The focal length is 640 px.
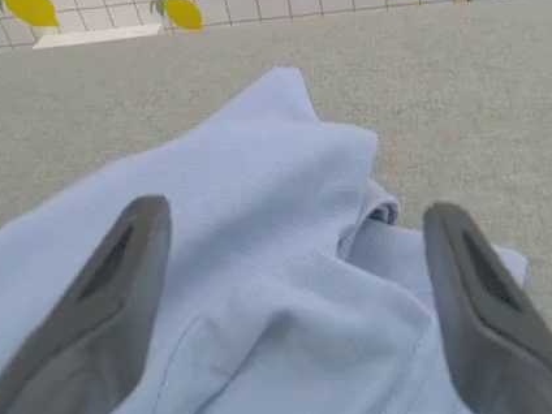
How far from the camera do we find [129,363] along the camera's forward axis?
0.279 ft

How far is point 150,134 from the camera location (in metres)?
0.355

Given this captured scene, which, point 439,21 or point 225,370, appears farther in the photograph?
point 439,21

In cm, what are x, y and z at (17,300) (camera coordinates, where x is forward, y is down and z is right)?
(18.3, 2.6, -7.3)

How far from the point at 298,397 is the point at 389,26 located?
297 mm

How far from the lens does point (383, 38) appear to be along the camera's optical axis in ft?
1.322

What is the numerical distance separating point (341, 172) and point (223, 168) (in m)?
0.039

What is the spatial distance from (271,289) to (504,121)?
0.179 m

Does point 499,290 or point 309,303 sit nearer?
point 499,290

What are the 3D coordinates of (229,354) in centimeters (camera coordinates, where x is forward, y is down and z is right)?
(18.5, 4.2, -1.3)

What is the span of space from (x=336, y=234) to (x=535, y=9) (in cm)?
28.7

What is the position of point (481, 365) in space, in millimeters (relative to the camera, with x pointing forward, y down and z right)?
(82, 20, 26)

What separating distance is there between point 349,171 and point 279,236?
34 millimetres

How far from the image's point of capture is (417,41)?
39.2cm

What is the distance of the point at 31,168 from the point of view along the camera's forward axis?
13.86 inches

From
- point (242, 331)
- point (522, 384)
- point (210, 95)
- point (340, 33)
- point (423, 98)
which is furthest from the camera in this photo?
point (340, 33)

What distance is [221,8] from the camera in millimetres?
980

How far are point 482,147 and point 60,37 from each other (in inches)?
35.88

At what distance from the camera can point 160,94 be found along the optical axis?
392mm

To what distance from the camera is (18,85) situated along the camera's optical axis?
43.8 cm

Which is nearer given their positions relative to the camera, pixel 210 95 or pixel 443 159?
pixel 443 159

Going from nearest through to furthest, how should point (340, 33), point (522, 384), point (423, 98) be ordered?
point (522, 384) → point (423, 98) → point (340, 33)

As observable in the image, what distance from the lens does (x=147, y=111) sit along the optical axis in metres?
0.378
